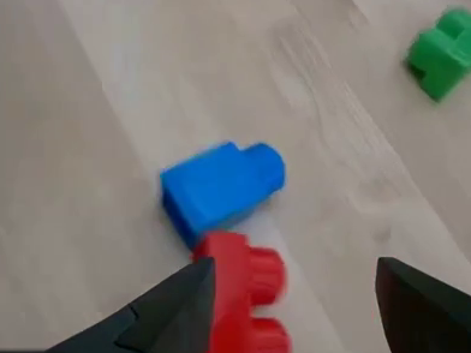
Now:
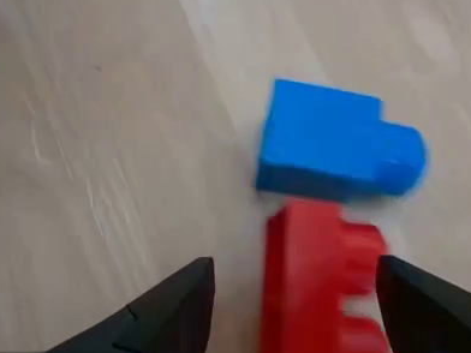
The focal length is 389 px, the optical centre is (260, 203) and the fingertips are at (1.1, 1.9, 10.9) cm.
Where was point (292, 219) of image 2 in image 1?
[211, 247]
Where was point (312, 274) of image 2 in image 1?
[228, 289]
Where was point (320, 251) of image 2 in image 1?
[233, 272]
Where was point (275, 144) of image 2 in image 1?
[193, 206]
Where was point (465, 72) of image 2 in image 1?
[318, 114]
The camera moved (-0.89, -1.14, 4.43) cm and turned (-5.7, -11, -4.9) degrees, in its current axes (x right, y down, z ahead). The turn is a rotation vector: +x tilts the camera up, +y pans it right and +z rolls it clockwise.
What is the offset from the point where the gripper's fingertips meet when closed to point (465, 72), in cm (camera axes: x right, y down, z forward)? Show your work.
Same point in image 1: (318, 114)
Lens distortion: small
Without the rotation = (318, 114) rotated by (5.7, 11, 4.9) degrees = (410, 75)
Disparity in x = 410 − 465 = -55 px
Pixels from centre = 410 − 260 = 150 px
Depth = (focal length × move right − pixels from centre × move ahead) / disparity = (389 × (-0.89) − 150 × 4.43) / (-55) = (-346.21 − 664.5) / (-55) = -1010.71 / (-55) = 18.4 cm
Right of the camera = (x − centre x) × depth / focal length = (465 − 260) × 18.4 / 389 = 9.7 cm
Down from the camera = (y − centre y) × depth / focal length = (72 − 203) × 18.4 / 389 = -6.2 cm
Offset = (right, down, depth) − fingertips = (9.7, -6.2, 18.4) − (1.1, 1.9, 10.9) = (8.6, -8.1, 7.5) cm
Would the fingertips close on that exact spot? no
